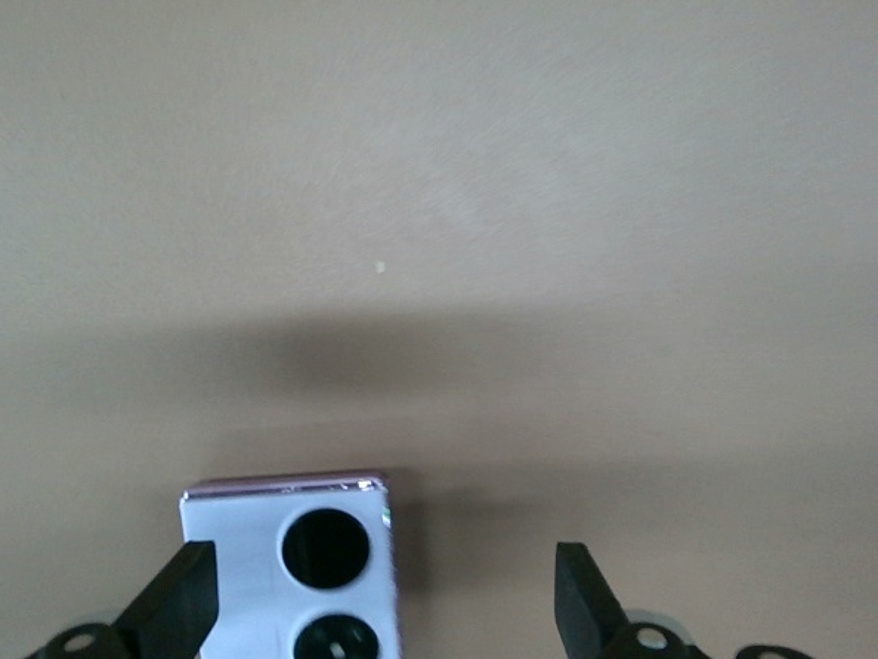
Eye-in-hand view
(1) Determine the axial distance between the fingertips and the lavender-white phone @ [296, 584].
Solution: 0.040 meters
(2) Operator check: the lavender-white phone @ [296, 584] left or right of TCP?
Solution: left
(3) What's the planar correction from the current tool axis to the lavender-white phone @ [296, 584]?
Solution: 0.036 meters to the left / 0.030 meters down
